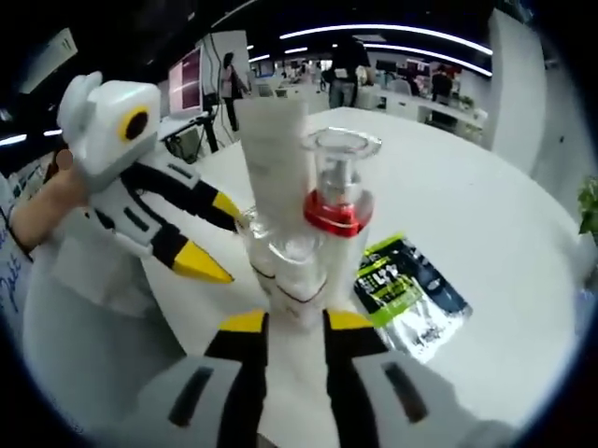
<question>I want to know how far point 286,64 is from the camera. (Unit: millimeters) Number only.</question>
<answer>3602</answer>
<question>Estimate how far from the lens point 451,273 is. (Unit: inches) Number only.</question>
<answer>7.6</answer>
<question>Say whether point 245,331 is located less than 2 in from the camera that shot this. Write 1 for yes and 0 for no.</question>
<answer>0</answer>
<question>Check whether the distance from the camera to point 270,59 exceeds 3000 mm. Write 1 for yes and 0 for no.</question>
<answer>1</answer>
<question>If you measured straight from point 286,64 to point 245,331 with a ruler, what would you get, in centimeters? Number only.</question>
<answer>525.6</answer>
